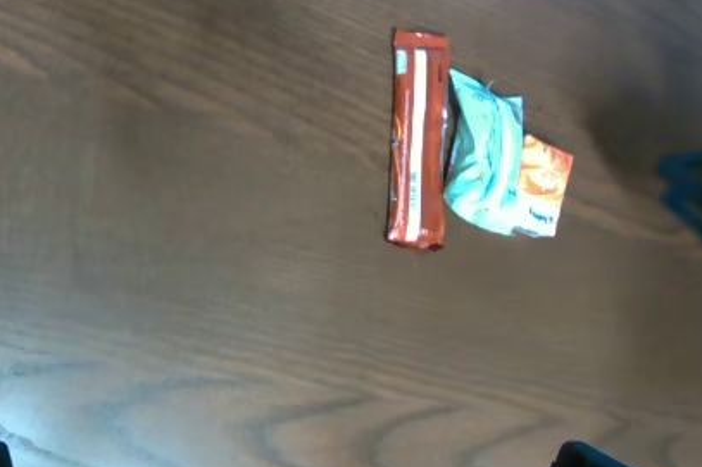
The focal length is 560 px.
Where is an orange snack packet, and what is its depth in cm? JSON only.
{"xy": [416, 207], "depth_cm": 44.6}
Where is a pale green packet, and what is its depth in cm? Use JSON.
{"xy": [485, 164], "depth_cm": 44.7}
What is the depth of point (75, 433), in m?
0.380
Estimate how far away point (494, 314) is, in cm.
48.8
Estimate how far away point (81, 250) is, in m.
0.380
